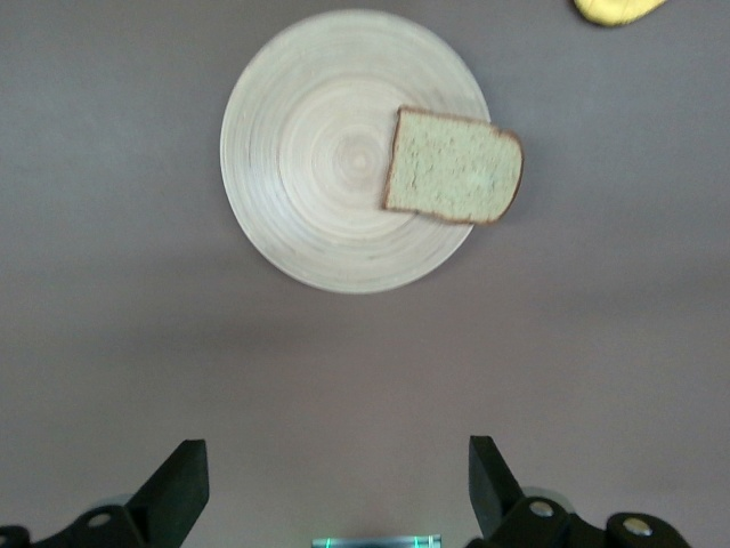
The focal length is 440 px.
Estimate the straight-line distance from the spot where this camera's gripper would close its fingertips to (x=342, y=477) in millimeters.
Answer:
513

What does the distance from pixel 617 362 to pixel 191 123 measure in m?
0.614

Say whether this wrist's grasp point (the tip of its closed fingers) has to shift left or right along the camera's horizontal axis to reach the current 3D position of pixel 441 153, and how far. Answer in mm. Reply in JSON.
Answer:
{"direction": "right", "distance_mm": 90}

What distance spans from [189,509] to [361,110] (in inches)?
17.86

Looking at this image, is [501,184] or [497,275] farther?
[497,275]

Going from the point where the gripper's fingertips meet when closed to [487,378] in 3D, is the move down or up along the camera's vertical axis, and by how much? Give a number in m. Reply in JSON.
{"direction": "down", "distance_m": 0.070}

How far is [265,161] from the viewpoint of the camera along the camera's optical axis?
1.667 feet

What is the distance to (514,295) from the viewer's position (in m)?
0.559

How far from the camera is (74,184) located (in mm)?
530

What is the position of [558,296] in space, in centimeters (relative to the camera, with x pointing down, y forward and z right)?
(2.2, 55.8, 24.0)

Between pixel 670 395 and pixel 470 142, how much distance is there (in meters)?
0.440

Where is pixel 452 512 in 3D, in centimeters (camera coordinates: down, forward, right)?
(33.9, 63.9, 12.2)

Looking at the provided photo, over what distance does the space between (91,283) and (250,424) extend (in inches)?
10.86

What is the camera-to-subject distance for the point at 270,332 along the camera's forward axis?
22.66 inches

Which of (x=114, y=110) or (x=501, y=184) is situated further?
(x=114, y=110)

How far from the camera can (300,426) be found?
60.7 centimetres

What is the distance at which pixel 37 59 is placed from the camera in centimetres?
49.6

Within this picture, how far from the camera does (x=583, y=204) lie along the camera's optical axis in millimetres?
530

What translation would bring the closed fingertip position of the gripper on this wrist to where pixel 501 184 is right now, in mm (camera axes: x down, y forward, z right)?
(-163, 306, 152)

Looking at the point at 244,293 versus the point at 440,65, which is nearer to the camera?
the point at 440,65

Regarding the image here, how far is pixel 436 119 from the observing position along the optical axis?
47.3cm

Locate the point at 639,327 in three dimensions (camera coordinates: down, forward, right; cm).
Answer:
(6.2, 56.5, 34.9)

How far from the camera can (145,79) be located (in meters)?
0.502

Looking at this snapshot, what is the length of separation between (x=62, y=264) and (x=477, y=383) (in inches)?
21.90

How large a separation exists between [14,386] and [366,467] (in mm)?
495
